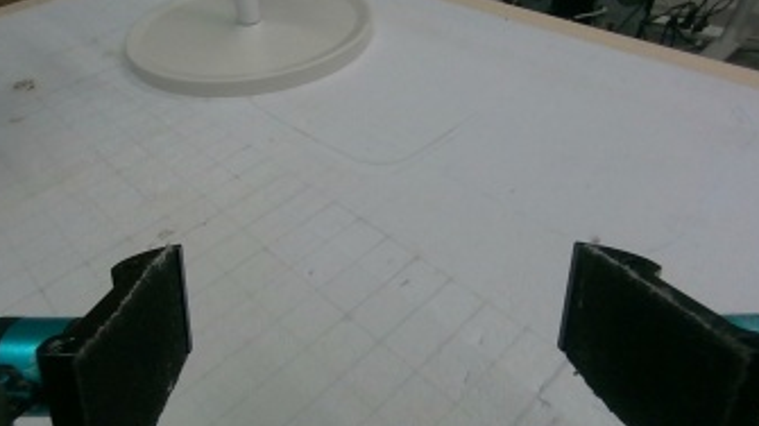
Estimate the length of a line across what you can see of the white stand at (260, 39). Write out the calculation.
Real size ≈ 20.0 cm
Edge pixels: (128, 39), (368, 39)
Size in pixels = 368 - 128 = 240 px
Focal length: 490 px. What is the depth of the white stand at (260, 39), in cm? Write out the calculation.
Depth = focal length × real size / size in pixels = 490 × 20.0 / 240 = 40.8 cm
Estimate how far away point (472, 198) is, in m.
0.261
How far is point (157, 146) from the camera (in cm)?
31.6
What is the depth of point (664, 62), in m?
0.347
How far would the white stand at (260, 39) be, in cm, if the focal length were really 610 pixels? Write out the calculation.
Depth = focal length × real size / size in pixels = 610 × 20.0 / 240 = 50.8 cm
